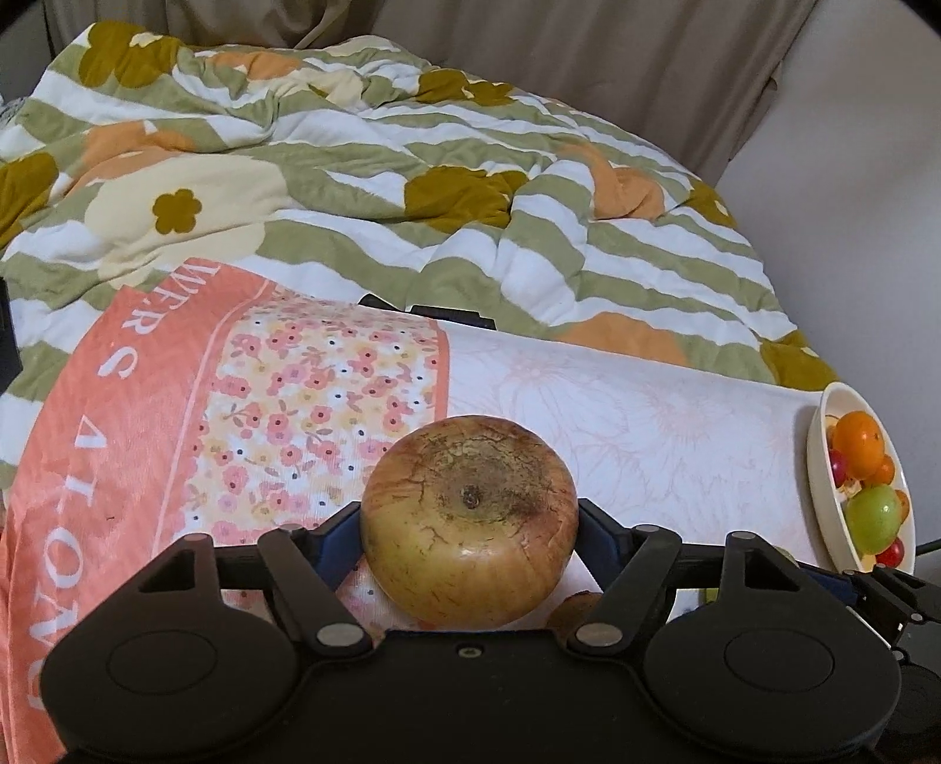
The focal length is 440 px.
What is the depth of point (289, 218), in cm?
47.0
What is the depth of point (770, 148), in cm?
84.3
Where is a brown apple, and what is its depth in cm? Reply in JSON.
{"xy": [469, 520], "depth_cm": 11.5}
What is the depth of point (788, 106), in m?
0.74
